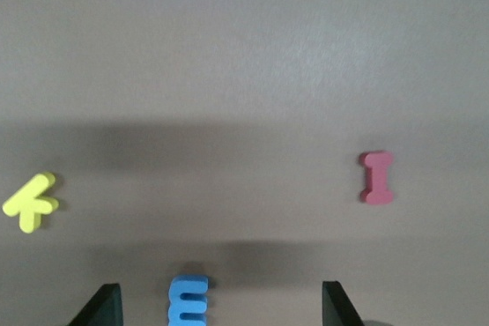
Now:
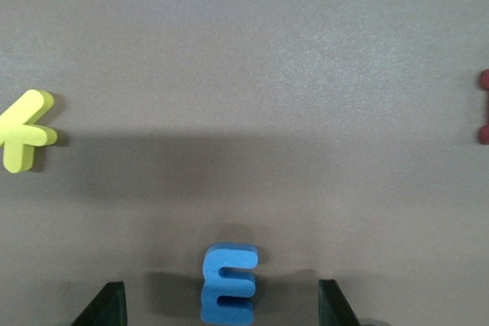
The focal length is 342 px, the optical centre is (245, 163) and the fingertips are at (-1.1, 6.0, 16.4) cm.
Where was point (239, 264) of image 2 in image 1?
[194, 290]
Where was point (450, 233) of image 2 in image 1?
[344, 263]
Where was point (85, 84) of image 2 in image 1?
[79, 165]
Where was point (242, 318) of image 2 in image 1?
out of view
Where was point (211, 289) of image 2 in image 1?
[175, 308]
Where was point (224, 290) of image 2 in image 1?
[184, 308]
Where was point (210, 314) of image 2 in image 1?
[175, 325]
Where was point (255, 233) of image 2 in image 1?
[206, 267]
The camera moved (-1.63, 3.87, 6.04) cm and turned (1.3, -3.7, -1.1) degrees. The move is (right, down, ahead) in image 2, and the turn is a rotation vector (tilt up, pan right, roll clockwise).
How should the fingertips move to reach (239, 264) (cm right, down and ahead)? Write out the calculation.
Same point in image 1: (194, 290)
Lens distortion: small
With the camera's turn undone = (194, 290) rotated by (-1.3, 3.7, 1.1) degrees = (214, 297)
Shift in y = 297 − 264 = 33 px
Pixels from centre = 297 − 163 = 134 px
Depth = (focal length × move down − pixels from centre × move ahead) / shift = (342 × 3.87 − 134 × 6.04) / 33 = (1323.54 − 809.36) / 33 = 514.18 / 33 = 15.6 cm
Right of the camera = (x − centre x) × depth / focal length = (239 − 245) × 15.6 / 342 = -0.3 cm
Down from the camera = (y − centre y) × depth / focal length = (264 − 163) × 15.6 / 342 = 4.6 cm
Offset = (right, down, depth) − fingertips = (-0.3, 4.6, 15.6) − (-1.1, 6.0, 16.4) = (0.8, -1.4, -0.8) cm
Is that point where the fingertips would close? maybe
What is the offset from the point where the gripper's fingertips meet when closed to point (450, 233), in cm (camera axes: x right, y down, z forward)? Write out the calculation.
Same point in image 1: (344, 263)
Lens distortion: small
With the camera's turn undone = (344, 263) rotated by (-1.3, 3.7, 1.1) degrees = (367, 276)
Shift in x = 367 − 450 = -83 px
Pixels from centre = 367 − 245 = 122 px
Depth = (focal length × move right − pixels from centre × move ahead) / shift = (342 × (-1.63) − 122 × 6.04) / (-83) = (-557.46 − 736.88) / (-83) = -1294.34 / (-83) = 15.6 cm
Right of the camera = (x − centre x) × depth / focal length = (450 − 245) × 15.6 / 342 = 9.4 cm
Down from the camera = (y − centre y) × depth / focal length = (233 − 163) × 15.6 / 342 = 3.2 cm
Offset = (right, down, depth) − fingertips = (9.4, 3.2, 15.6) − (-1.1, 6.0, 16.4) = (10.5, -2.8, -0.8) cm
Is that point where the fingertips would close? no
